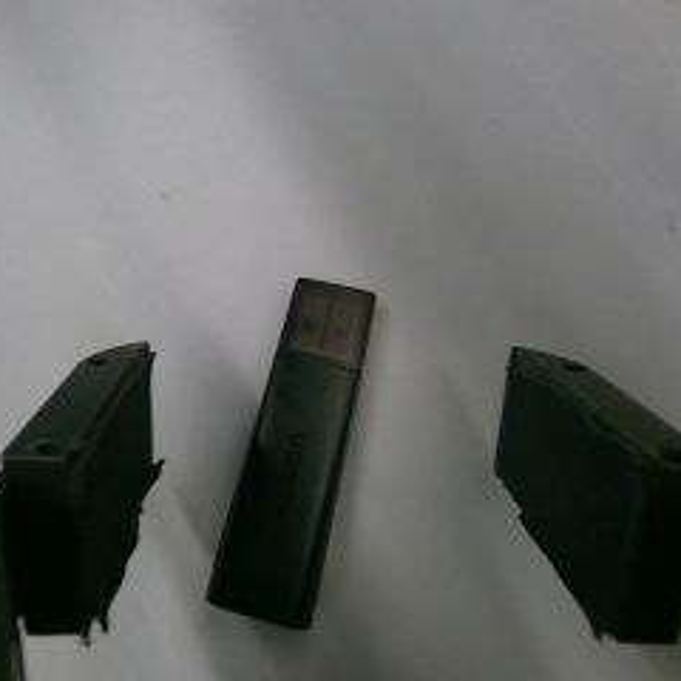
Report the depth value at the small black USB stick @ <265, 583>.
=> About 4.0 in.
Looking at the small black USB stick @ <265, 583>, how wide is it?
=> About 0.6 in across.
Give the true size of the small black USB stick @ <265, 583> along its longest axis.
=> 2.4 in end to end.
